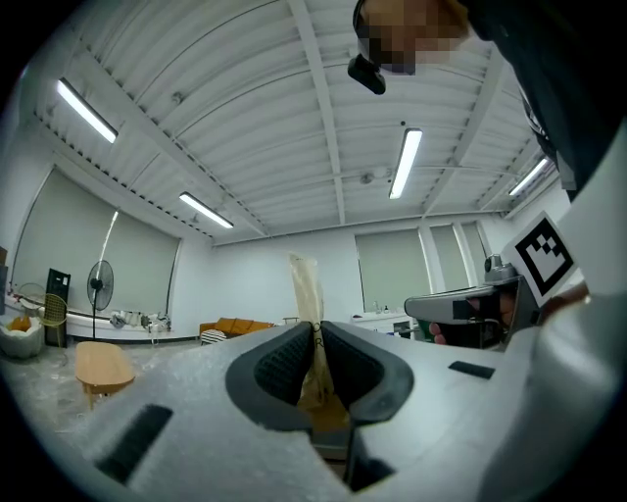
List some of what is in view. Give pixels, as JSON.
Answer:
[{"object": "tube", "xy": [308, 293]}]

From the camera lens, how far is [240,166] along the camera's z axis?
1.885 m

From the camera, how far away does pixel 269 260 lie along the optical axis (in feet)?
11.960

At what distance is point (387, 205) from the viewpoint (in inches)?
117.09

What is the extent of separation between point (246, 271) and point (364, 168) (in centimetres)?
356.2

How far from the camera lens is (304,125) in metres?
1.422

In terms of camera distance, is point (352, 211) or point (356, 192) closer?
point (356, 192)

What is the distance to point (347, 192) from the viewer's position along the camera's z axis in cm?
259.8

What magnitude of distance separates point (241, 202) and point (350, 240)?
2.472 meters

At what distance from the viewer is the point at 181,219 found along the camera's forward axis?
2951 mm

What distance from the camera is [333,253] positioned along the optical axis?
10.981ft

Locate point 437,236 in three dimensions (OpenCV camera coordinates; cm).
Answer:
(296.5, -29.8, 293.6)

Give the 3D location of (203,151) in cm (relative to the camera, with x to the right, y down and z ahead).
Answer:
(-150.8, -133.8, 151.9)

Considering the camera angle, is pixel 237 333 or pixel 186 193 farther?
pixel 237 333

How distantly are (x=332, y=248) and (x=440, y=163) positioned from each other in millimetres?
2695

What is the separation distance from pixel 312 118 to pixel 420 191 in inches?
98.14

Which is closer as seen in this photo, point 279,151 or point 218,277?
point 279,151

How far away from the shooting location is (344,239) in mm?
3395
